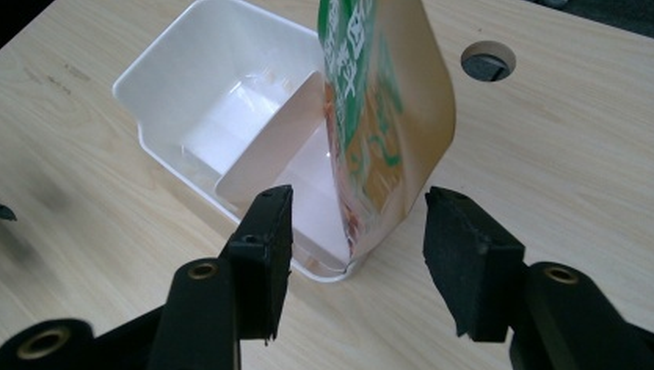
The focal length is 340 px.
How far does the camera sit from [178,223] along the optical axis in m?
0.315

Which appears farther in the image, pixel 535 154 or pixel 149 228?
pixel 149 228

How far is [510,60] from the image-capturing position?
1.081 feet

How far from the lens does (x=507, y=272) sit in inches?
2.77

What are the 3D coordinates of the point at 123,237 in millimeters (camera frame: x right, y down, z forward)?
(-193, 50, 319)

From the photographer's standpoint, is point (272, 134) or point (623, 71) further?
point (623, 71)

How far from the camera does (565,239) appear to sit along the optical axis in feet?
0.846

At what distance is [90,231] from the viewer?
32.8 cm

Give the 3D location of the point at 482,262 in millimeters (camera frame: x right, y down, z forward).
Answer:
(32, 16, 71)

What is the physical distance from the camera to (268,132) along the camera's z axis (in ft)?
0.872

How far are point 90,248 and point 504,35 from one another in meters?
0.450

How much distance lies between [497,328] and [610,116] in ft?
1.002

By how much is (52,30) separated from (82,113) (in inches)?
6.33

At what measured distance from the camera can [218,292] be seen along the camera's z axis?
6.2 cm

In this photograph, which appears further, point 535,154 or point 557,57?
point 557,57

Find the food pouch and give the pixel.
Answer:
(386,116)

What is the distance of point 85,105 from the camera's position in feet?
1.277

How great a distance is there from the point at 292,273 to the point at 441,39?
27.0 centimetres
